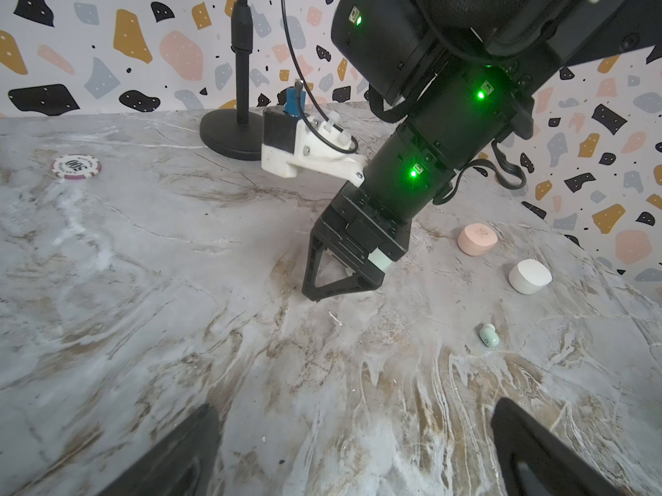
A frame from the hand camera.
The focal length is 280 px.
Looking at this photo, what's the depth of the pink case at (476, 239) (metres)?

About 0.39 metres.

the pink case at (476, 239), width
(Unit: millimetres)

About 57 millimetres.

